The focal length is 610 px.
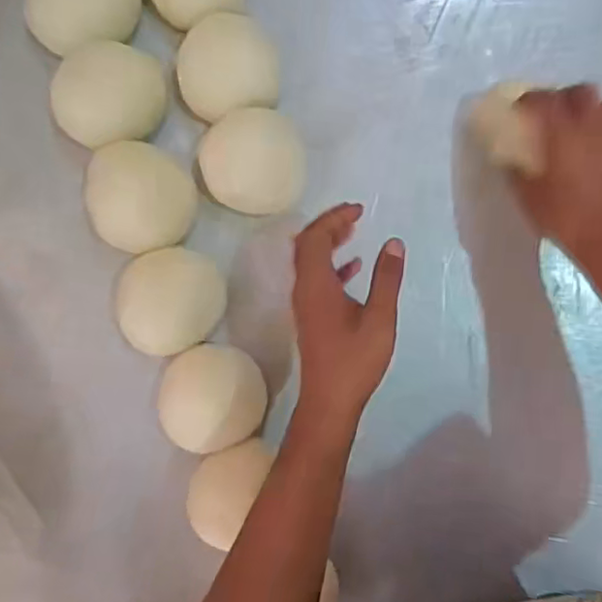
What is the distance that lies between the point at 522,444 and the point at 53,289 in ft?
1.508

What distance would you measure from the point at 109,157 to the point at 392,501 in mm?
404

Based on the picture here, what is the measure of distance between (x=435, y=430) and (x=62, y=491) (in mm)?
348

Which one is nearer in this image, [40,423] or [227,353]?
[227,353]

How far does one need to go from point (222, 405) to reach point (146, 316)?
0.322 ft

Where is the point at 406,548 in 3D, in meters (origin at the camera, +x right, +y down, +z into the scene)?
(0.100, 0.231, 0.573)

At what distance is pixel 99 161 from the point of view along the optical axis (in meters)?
0.540

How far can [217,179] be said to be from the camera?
0.529 meters

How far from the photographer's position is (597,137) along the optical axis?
0.431 meters

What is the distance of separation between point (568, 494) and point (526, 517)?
1.73 inches

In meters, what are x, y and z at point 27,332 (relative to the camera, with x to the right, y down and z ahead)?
(-0.250, 0.029, 0.585)

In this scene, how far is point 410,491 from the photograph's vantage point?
0.573 metres

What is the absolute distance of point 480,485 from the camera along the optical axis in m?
0.570

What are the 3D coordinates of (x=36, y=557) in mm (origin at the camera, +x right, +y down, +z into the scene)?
(-230, 224, 566)

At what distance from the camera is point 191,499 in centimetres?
55.5

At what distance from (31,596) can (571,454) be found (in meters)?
0.494

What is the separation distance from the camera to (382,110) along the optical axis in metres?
0.556

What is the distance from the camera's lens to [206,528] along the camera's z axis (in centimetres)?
55.4

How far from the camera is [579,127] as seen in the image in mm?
436
